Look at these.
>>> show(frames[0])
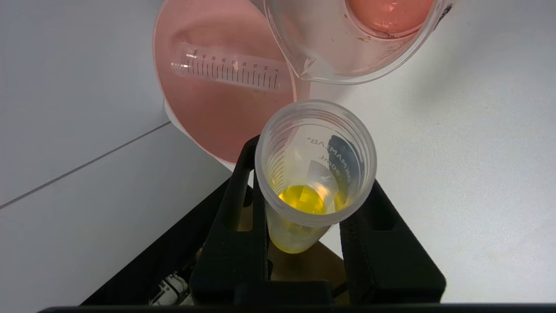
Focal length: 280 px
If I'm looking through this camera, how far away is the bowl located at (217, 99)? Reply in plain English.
29.9 centimetres or so.
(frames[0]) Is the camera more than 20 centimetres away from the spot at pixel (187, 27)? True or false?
True.
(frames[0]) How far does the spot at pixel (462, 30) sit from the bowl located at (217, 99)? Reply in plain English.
I get 22.1 centimetres.
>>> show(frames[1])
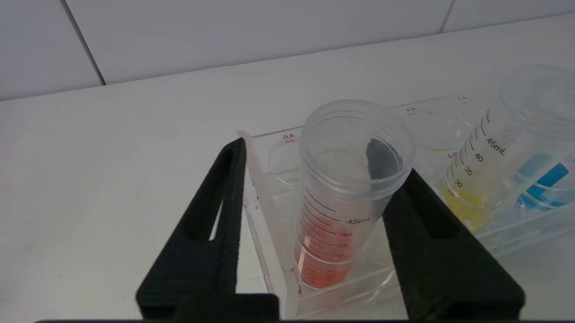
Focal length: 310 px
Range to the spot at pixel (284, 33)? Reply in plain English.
About 32.0 centimetres.
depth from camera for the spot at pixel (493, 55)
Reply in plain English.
Somewhere near 36.2 centimetres.
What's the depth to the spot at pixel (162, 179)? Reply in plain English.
Somewhere near 22.8 centimetres.
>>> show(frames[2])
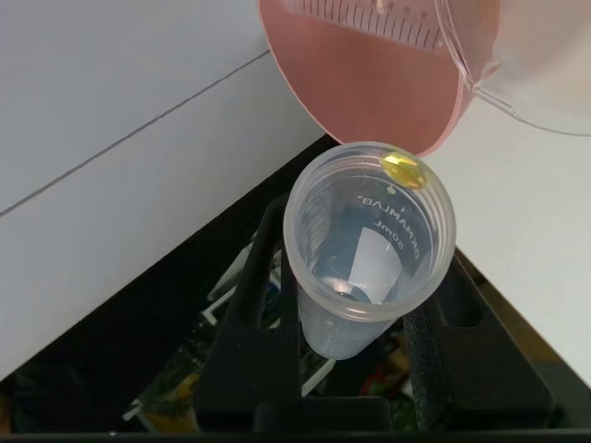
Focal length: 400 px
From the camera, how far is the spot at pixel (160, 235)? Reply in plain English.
About 61.5 centimetres.
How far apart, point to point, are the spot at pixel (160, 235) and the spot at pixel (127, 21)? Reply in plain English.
It comes to 38.1 centimetres.
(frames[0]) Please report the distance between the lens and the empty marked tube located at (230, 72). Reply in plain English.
Around 24.7 centimetres.
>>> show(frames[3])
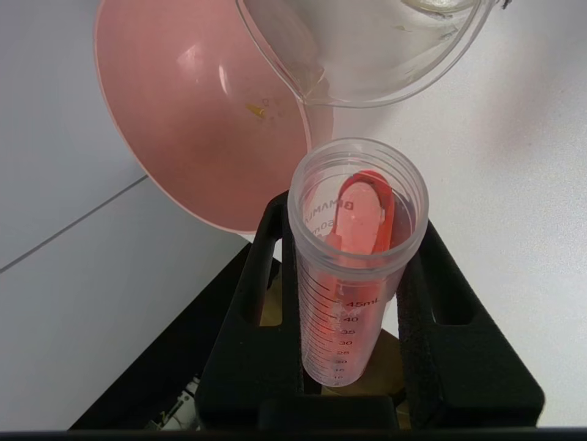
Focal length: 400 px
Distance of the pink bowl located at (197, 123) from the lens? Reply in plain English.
Close to 28.7 centimetres.
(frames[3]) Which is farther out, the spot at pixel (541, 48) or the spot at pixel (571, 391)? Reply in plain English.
the spot at pixel (571, 391)
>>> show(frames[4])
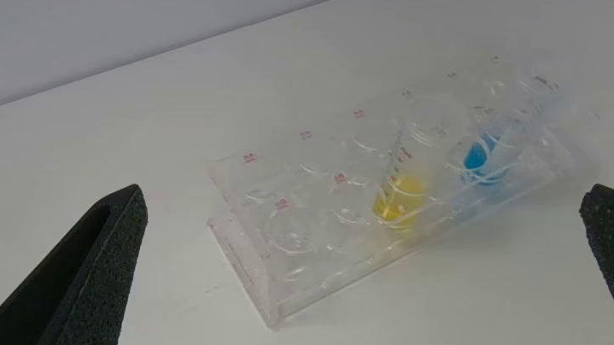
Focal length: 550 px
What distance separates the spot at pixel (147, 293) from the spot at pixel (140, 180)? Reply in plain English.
Looks like 8.8 centimetres.
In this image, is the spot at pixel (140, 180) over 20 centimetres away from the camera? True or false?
True.
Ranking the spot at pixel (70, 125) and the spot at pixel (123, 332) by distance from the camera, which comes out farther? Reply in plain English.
The spot at pixel (70, 125), I'd say.
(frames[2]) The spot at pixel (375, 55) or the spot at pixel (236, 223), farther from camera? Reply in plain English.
That would be the spot at pixel (236, 223).
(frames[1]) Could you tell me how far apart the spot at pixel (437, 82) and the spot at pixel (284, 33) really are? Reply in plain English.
Somewhere around 16.9 centimetres.
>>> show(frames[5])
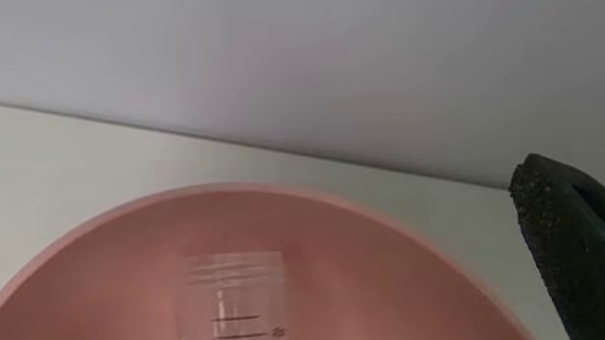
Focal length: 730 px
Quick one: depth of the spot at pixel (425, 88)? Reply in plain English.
26.0 centimetres from the camera.
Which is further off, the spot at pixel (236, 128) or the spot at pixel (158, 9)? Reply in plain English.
It would be the spot at pixel (236, 128).
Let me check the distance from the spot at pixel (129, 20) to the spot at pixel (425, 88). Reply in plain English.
It's about 10.2 centimetres.
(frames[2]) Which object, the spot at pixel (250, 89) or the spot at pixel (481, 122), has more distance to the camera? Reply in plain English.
The spot at pixel (250, 89) is further away.
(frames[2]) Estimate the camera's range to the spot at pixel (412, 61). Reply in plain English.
Roughly 26.5 centimetres from the viewpoint.
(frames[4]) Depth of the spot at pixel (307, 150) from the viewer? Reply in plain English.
37.7 centimetres.
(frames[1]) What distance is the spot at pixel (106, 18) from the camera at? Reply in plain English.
About 25.4 centimetres from the camera.
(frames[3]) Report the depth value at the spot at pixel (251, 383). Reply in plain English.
It's 6.9 centimetres away.
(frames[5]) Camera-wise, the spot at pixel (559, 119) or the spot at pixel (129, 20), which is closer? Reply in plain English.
The spot at pixel (129, 20), I think.
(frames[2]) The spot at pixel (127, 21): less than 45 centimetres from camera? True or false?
True.
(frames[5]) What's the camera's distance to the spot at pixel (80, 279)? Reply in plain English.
It's about 18.5 centimetres away.
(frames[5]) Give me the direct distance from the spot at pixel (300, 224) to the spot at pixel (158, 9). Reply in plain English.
The distance is about 8.4 centimetres.
